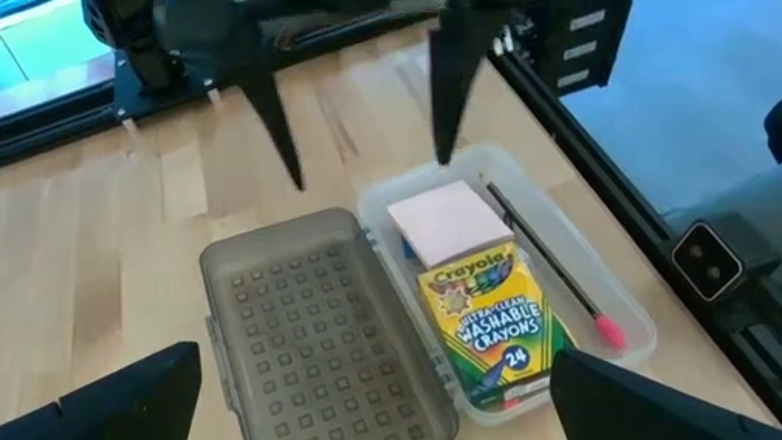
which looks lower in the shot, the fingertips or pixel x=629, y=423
pixel x=629, y=423
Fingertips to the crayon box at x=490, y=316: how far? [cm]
23.4
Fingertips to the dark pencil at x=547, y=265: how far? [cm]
32.7
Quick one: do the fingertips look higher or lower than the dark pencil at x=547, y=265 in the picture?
lower
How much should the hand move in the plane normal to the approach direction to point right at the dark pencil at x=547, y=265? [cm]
right 15.9, then down 6.5
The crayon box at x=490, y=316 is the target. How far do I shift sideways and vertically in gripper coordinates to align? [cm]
right 9.2, then down 7.5
